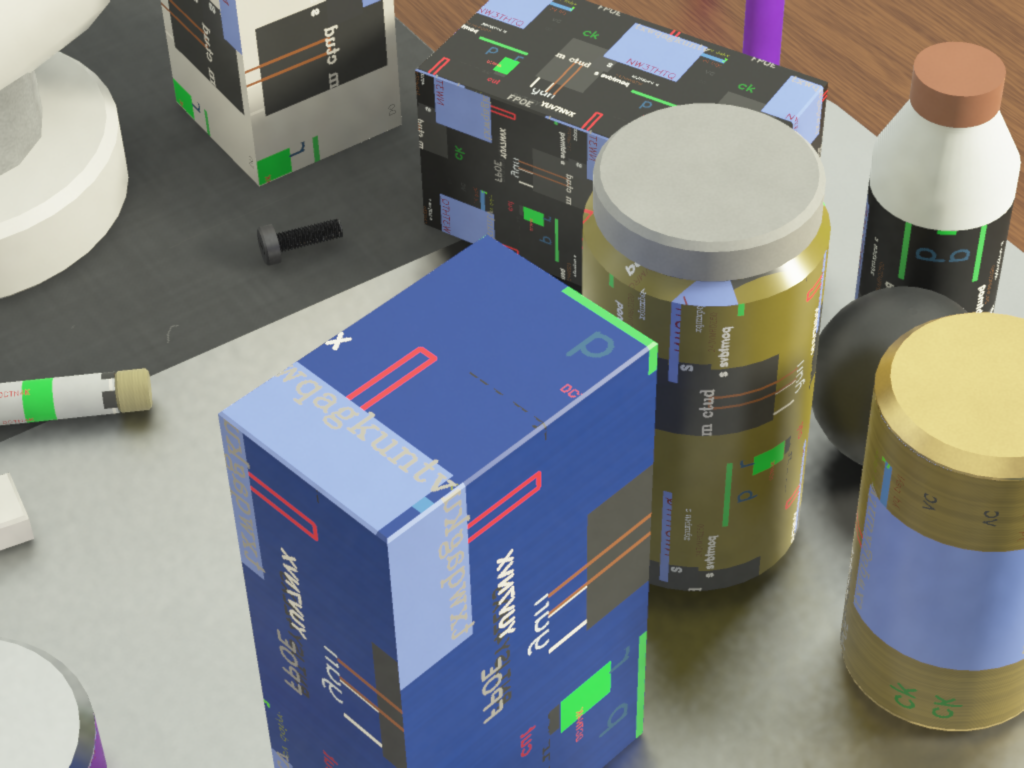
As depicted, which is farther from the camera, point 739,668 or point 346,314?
point 346,314

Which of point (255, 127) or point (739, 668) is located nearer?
point (739, 668)

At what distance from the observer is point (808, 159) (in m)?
0.644

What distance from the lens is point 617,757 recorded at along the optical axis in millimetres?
678

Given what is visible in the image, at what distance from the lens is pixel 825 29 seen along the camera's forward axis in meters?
2.001

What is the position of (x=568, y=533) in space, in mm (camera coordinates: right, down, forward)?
(15, 40, 583)

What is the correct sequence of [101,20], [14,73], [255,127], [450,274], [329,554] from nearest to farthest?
[329,554] → [450,274] → [14,73] → [255,127] → [101,20]

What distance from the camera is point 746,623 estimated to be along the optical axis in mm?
715

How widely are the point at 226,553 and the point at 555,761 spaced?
0.153 metres

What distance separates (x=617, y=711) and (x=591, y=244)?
5.53 inches

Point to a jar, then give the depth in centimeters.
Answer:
(722, 320), 63.3 centimeters

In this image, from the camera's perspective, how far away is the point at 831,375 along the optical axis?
0.731 metres

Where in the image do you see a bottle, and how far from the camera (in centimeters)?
[943,183], 73.2 centimeters

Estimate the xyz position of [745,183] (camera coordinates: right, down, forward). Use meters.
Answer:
(0.067, -0.058, 0.637)

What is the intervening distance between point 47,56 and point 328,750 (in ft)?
1.099

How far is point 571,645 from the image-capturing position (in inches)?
24.31

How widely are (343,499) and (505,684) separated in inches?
3.82

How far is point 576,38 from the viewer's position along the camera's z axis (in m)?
0.818

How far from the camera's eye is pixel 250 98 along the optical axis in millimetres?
848
